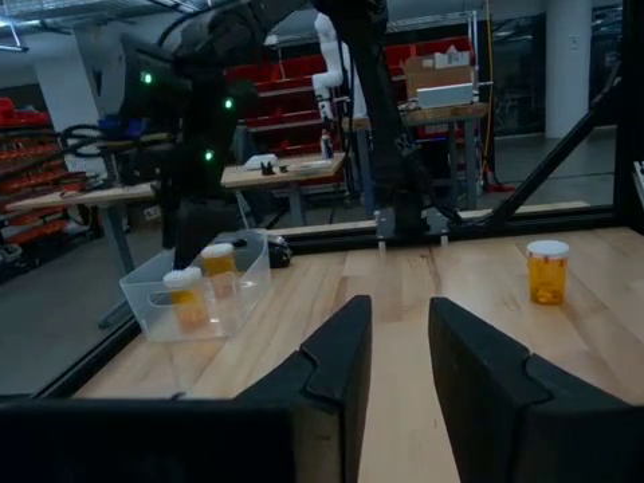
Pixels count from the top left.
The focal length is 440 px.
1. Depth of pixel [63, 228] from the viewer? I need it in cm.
~492.4 cm
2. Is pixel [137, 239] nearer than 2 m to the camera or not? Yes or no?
no
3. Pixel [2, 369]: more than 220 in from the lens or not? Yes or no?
no
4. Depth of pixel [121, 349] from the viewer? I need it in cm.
~55.3 cm
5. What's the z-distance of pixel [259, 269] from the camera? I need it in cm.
~61.2 cm
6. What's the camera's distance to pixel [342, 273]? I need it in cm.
~66.6 cm
